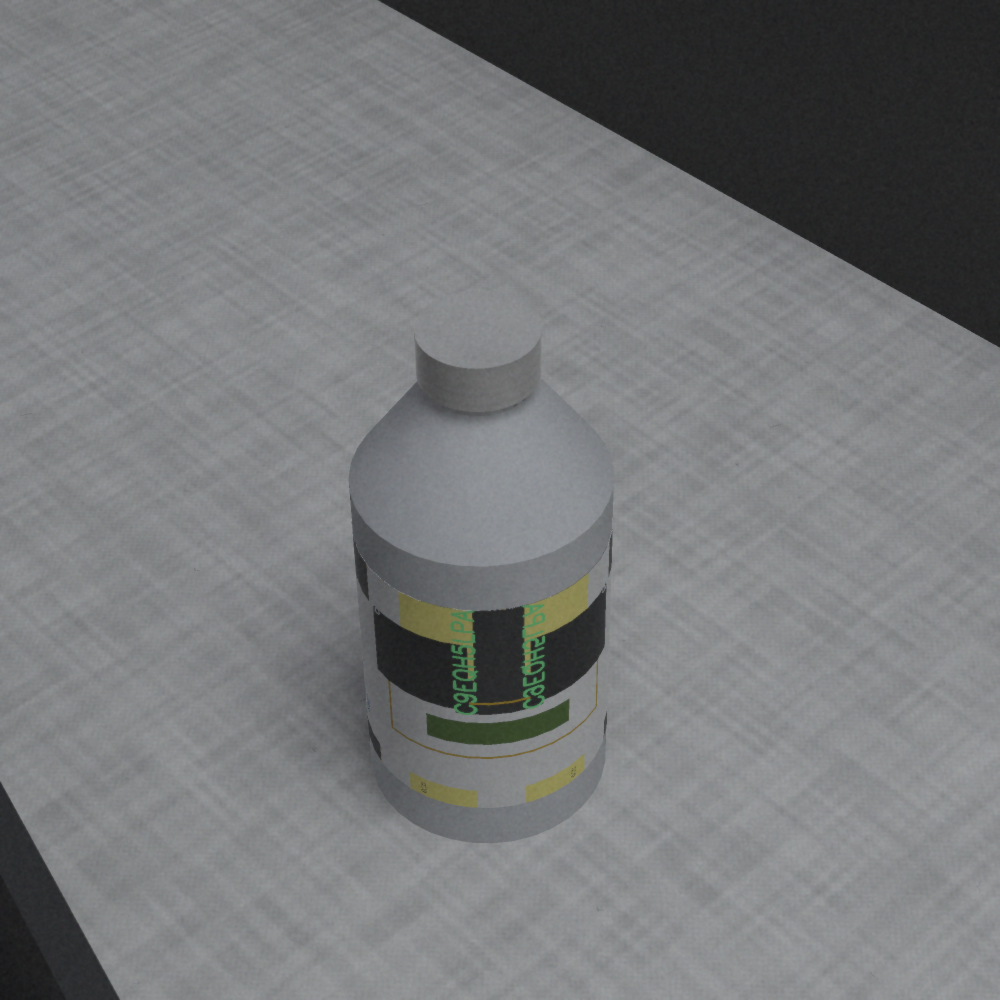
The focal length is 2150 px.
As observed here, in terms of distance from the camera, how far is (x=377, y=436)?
529mm

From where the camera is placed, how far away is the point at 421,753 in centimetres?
56.4

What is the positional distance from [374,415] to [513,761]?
0.19 metres

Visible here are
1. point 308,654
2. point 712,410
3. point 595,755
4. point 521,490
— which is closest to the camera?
point 521,490

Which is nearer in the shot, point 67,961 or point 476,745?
point 67,961

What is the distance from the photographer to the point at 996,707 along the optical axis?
615mm

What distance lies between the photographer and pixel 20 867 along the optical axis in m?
0.43

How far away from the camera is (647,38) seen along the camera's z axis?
2.616 feet

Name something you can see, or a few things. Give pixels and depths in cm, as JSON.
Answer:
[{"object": "bottle", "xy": [484, 582], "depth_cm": 51.5}]

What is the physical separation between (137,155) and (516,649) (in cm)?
37.3

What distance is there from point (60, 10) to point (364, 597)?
18.16 inches

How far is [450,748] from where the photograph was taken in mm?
557

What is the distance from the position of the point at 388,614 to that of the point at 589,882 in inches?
3.79

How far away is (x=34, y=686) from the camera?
0.63 m

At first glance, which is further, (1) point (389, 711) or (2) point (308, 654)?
(2) point (308, 654)

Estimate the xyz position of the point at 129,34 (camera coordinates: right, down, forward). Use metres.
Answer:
(-0.155, -0.194, 0.898)

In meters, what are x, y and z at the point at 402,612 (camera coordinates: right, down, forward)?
(-0.024, 0.028, 0.531)

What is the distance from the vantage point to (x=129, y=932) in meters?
0.56
